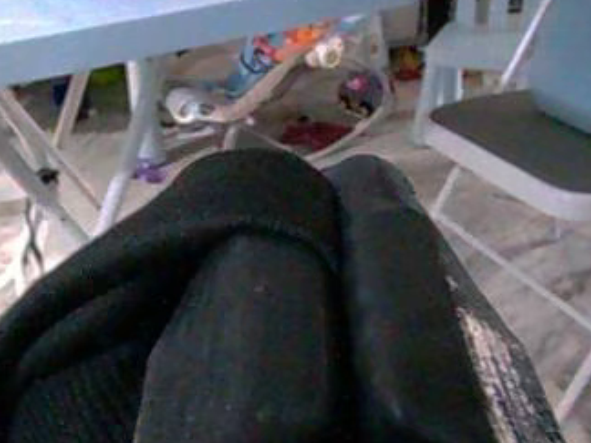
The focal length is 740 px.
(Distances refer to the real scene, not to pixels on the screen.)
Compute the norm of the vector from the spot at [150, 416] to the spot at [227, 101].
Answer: 1845 mm
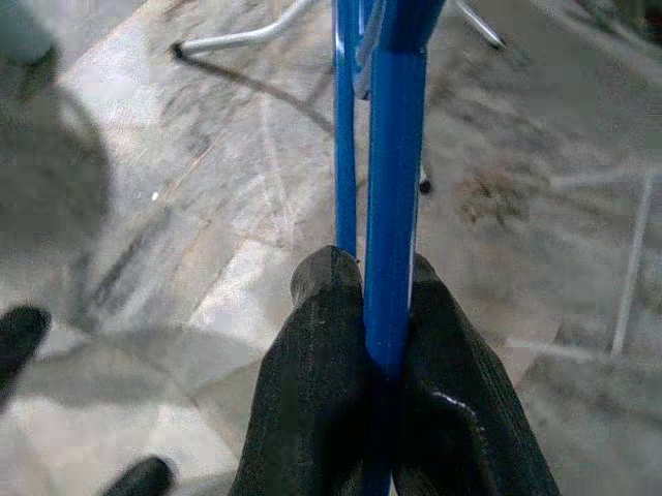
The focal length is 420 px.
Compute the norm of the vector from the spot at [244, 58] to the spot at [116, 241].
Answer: 455 mm
